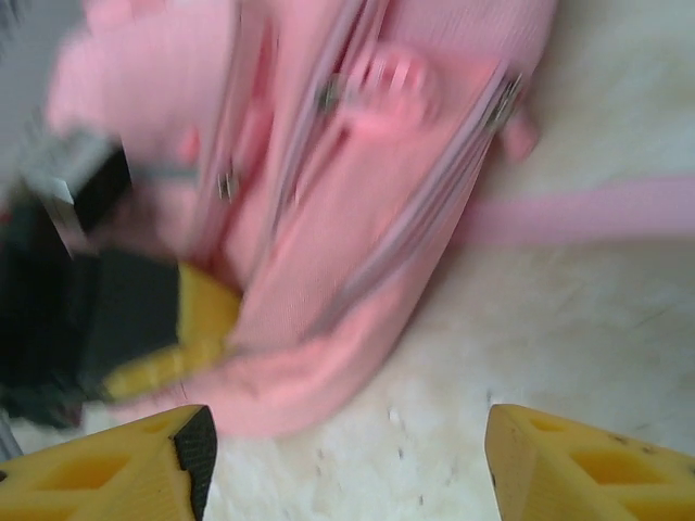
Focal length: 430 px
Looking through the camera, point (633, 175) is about 7 inches away.
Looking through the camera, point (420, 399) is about 8 inches away.
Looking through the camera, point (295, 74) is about 7 inches away.
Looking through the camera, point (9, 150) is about 24 inches away.
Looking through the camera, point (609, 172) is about 7 inches away.
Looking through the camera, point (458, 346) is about 8 inches away.
